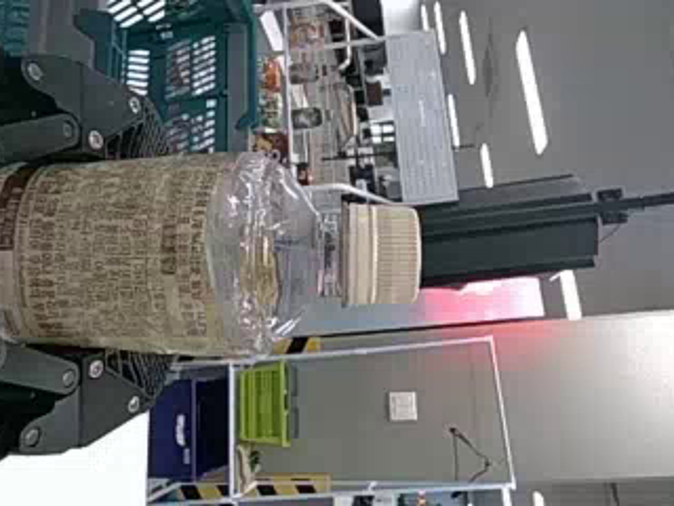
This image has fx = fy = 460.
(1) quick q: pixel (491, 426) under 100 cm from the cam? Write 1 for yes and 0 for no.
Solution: 0
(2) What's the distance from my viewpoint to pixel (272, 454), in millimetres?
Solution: Relative to the camera, pixel (272, 454) sits at a depth of 2179 mm.
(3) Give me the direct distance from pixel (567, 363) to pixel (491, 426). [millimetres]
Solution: The real-world distance between pixel (567, 363) and pixel (491, 426) is approximately 450 mm.
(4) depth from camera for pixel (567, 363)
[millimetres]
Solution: Pixel (567, 363) sits 2065 mm from the camera.
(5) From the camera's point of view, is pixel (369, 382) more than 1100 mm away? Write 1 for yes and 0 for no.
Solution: 1
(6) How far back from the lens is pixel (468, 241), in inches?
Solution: Looking through the camera, pixel (468, 241) is about 60.7 in away.
